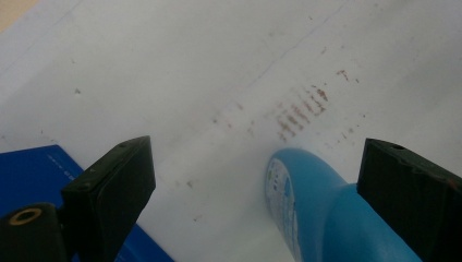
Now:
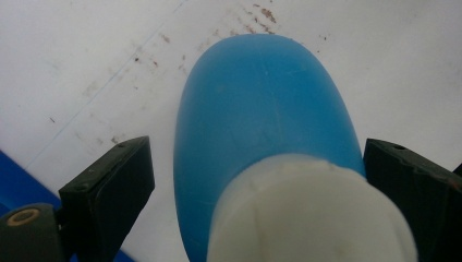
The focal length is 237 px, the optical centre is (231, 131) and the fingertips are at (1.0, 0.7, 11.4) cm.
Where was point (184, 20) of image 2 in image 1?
[256, 93]
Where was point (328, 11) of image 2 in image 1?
[369, 95]
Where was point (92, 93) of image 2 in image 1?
[175, 144]
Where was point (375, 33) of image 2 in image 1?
[403, 114]
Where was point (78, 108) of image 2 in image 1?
[163, 156]
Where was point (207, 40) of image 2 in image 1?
[272, 110]
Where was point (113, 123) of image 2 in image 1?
[190, 170]
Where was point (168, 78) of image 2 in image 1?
[238, 138]
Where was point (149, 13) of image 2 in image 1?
[229, 85]
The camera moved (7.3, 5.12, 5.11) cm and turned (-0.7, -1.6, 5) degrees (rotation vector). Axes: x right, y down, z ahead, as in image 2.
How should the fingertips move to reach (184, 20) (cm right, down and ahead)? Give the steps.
Same point in image 1: (256, 93)
Lens distortion: small
Without the rotation = (256, 93) rotated by (0.7, 1.6, -5) degrees = (259, 88)
Parallax in x = 259 - 184 = 75 px
Pixels from centre = 259 - 231 = 28 px
Depth = (focal length × move right - pixels from centre × move ahead) / parallax = (237 × 7.3 - 28 × 5.11) / 75 = (1730.1 - 143.08) / 75 = 1587.02 / 75 = 21.2 cm
Right of the camera = (x - centre x) × depth / focal length = (184 - 231) × 21.2 / 237 = -4.2 cm
Down from the camera = (y - centre y) × depth / focal length = (20 - 131) × 21.2 / 237 = -9.9 cm
Offset = (right, down, depth) - fingertips = (-4.2, -9.9, 21.2) - (1.0, 0.7, 11.4) = (-5.2, -10.6, 9.8) cm
Between the fingers? no
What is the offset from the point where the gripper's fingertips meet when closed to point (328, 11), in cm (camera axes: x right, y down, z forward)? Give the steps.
Same point in image 1: (369, 95)
Lens distortion: small
Without the rotation = (369, 95) rotated by (0.7, 1.6, -5) degrees = (374, 79)
Parallax in y = 79 - 11 = 68 px
Pixels from centre = 79 - 131 = -52 px
Depth = (focal length × move down - pixels from centre × move ahead) / parallax = (237 × 5.12 - (-52) × 5.11) / 68 = (1213.44 - (-265.72)) / 68 = 1479.16 / 68 = 21.8 cm
Right of the camera = (x - centre x) × depth / focal length = (328 - 231) × 21.8 / 237 = 8.9 cm
Down from the camera = (y - centre y) × depth / focal length = (11 - 131) × 21.8 / 237 = -11.0 cm
Offset = (right, down, depth) - fingertips = (8.9, -11.0, 21.8) - (1.0, 0.7, 11.4) = (7.9, -11.7, 10.4) cm
Between the fingers? no
